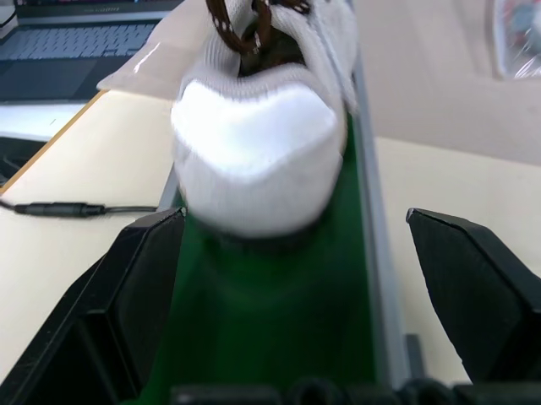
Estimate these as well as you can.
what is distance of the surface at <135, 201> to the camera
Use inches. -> Estimated at 8.3 inches.
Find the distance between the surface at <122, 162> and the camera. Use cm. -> It's roughly 23.3 centimeters from the lens.
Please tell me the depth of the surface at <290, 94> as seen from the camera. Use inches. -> Close to 3.7 inches.
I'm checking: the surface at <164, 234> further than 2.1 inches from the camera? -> yes
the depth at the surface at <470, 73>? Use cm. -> Close to 29.0 centimeters.
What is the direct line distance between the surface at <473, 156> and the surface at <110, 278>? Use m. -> Roughly 0.244 meters.
